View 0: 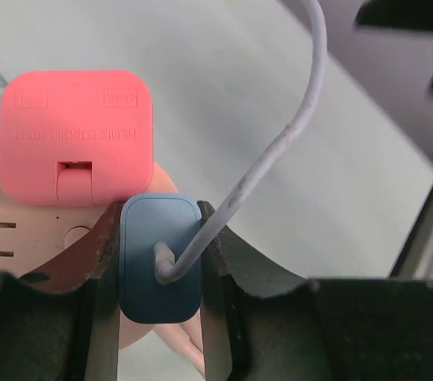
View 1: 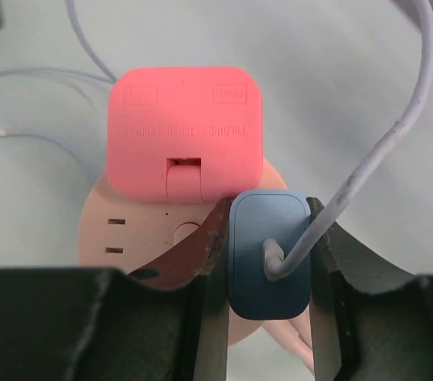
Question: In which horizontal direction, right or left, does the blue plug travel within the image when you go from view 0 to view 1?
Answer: right

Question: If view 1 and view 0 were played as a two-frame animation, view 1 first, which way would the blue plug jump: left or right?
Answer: left

